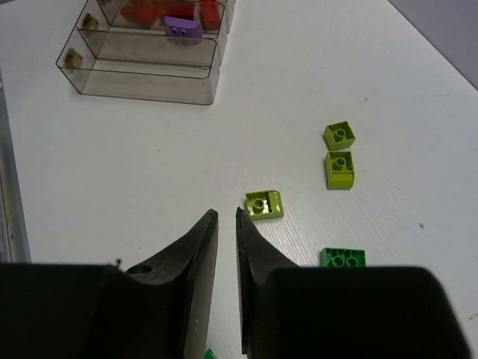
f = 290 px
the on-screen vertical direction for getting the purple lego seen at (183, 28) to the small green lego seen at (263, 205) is down
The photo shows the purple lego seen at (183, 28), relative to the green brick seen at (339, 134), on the left.
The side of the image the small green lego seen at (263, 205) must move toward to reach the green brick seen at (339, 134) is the right.
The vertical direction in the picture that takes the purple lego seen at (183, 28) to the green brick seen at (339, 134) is down.
